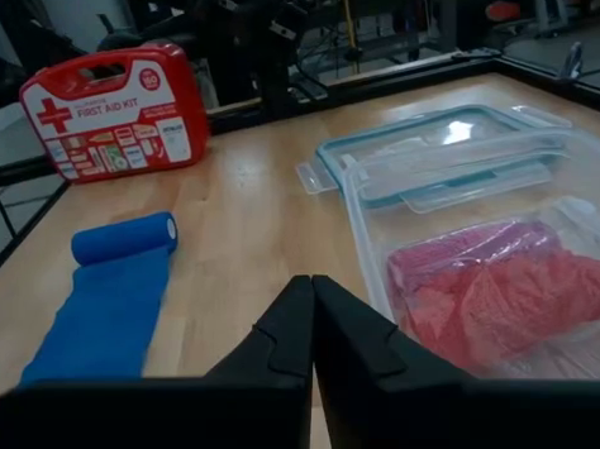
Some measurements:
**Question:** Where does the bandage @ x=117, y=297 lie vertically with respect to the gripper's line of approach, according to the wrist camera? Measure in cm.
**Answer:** A correction of 13.7 centimeters down.

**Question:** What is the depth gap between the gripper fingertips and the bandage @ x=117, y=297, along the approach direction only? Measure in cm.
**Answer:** Around 22.7 centimeters to go.

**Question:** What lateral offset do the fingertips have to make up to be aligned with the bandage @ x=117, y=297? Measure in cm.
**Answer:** About 15.1 centimeters to the left, I think.

